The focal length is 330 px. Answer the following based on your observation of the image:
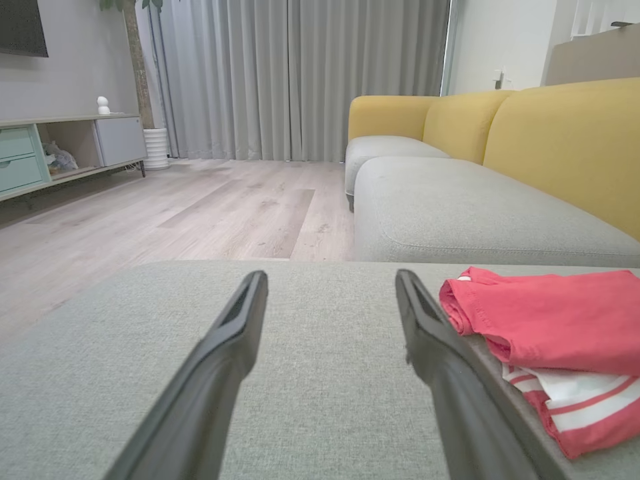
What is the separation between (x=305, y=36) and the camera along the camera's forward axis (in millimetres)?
3231

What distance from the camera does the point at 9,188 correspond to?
1.600 meters

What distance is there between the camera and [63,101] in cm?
228.2

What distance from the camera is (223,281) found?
393 millimetres

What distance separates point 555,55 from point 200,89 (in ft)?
10.341

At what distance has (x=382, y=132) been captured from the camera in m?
2.674

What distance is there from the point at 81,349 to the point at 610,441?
1.305ft

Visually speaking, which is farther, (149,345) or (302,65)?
(302,65)

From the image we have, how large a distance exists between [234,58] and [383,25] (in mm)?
1504

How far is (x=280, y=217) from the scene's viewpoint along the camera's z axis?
179.6 centimetres

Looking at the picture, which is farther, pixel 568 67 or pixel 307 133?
pixel 307 133

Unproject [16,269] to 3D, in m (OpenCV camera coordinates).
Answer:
(-1.129, 0.110, 1.192)

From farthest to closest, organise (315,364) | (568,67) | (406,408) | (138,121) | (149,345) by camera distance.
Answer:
(138,121), (568,67), (149,345), (315,364), (406,408)

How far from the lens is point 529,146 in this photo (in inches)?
45.20

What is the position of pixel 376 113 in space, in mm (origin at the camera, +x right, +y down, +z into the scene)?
(453, -1019, 2636)

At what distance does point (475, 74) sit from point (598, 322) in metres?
2.706

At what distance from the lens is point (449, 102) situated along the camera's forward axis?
2.083m
